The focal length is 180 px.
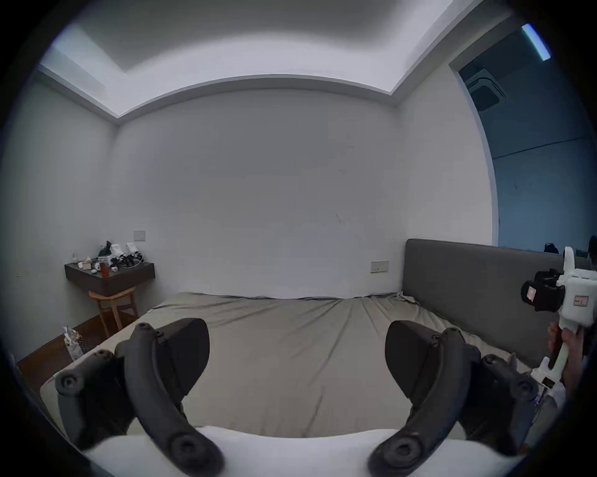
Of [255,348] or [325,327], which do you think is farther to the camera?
[325,327]

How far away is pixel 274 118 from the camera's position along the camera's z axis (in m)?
1.257

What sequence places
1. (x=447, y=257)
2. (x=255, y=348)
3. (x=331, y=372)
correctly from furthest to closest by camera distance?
(x=447, y=257) > (x=255, y=348) > (x=331, y=372)

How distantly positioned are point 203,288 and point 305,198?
1.108m

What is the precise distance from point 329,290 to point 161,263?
148.6cm

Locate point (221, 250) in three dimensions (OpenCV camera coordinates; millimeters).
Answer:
(-605, 90, 1297)

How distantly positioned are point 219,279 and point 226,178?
31.77 inches

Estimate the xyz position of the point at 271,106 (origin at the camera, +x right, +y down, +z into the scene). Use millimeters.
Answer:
(-238, -1159, 1245)

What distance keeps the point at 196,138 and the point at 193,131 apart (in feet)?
0.333

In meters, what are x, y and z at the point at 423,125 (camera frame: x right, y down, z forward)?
(1.047, -0.949, 1.033)

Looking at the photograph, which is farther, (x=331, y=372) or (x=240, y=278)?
(x=240, y=278)

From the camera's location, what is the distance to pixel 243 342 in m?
0.750

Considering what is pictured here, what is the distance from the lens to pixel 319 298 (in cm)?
137.4

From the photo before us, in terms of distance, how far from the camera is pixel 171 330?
0.203 ft

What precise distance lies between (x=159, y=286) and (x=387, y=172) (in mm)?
2306

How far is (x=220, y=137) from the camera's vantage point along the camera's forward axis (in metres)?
1.234

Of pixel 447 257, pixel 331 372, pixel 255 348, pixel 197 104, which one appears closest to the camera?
pixel 331 372

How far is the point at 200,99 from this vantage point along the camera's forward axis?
1178 millimetres

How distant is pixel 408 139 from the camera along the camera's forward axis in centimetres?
128.8

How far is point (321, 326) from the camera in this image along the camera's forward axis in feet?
3.070

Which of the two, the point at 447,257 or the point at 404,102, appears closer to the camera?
the point at 447,257

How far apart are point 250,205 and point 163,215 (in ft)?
2.652

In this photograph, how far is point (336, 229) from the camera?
1.355m
